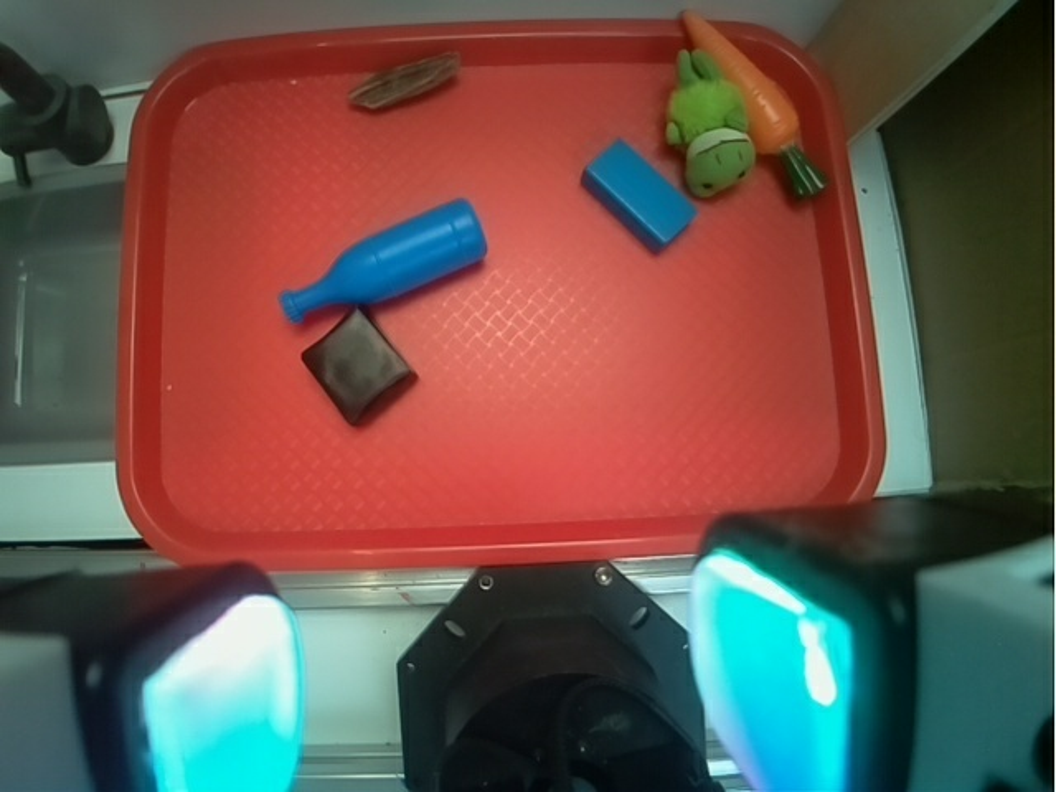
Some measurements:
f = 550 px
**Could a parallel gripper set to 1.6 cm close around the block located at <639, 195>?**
No

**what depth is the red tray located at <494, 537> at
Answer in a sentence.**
The estimated depth of the red tray located at <494, 537> from the camera is 28.1 cm.

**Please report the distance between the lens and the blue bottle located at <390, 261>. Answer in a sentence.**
From the look of it, the blue bottle located at <390, 261> is 27.7 cm from the camera.

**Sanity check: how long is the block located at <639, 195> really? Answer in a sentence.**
Along its longest axis, the block located at <639, 195> measures 6.1 cm.

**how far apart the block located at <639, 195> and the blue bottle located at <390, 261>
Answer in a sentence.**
As the crow flies, the block located at <639, 195> to the blue bottle located at <390, 261> is 13.9 cm.

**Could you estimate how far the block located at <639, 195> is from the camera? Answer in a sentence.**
The estimated depth of the block located at <639, 195> from the camera is 29.4 cm.

